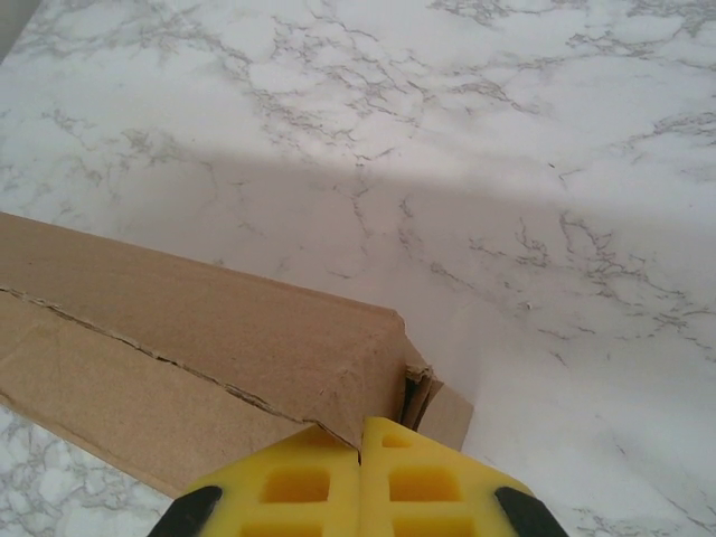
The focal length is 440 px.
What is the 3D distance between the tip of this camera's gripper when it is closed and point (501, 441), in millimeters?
171

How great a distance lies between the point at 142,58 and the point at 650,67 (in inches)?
18.31

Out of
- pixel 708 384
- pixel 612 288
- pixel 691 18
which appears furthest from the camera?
pixel 691 18

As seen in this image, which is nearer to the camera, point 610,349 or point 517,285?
point 610,349

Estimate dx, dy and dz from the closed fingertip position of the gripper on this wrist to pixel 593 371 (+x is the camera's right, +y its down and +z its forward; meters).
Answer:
(0.125, 0.017, 0.140)

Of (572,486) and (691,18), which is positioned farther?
(691,18)

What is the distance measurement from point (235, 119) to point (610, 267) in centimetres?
31.5

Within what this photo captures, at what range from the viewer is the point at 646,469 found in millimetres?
212

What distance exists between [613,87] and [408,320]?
0.20m

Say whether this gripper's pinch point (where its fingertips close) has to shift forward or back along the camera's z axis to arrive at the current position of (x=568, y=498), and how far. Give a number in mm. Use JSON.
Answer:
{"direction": "forward", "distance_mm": 125}

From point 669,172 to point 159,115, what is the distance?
1.376 feet

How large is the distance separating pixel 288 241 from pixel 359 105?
122 mm

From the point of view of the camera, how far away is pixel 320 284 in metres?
0.30

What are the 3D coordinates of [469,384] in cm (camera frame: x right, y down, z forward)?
(6.4, 6.4, 25.1)

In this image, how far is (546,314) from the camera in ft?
0.82

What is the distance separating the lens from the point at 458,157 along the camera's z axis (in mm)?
302

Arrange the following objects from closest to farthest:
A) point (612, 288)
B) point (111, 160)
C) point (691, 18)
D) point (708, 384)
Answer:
point (708, 384), point (612, 288), point (691, 18), point (111, 160)

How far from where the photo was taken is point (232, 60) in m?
0.41

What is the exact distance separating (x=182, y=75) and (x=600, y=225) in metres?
0.40

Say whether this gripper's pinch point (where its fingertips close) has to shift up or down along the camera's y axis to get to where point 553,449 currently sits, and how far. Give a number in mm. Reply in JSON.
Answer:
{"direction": "down", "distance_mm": 56}

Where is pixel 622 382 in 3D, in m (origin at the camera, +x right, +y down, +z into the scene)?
(0.138, 0.057, 0.227)

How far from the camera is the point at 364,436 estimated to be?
81 mm

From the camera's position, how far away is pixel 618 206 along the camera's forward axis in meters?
0.26

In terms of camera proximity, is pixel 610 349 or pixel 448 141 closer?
pixel 610 349

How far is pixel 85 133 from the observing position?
0.45 meters

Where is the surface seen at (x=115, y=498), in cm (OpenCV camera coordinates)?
(-16.6, 15.5, 29.9)

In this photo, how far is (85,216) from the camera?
40.8 centimetres
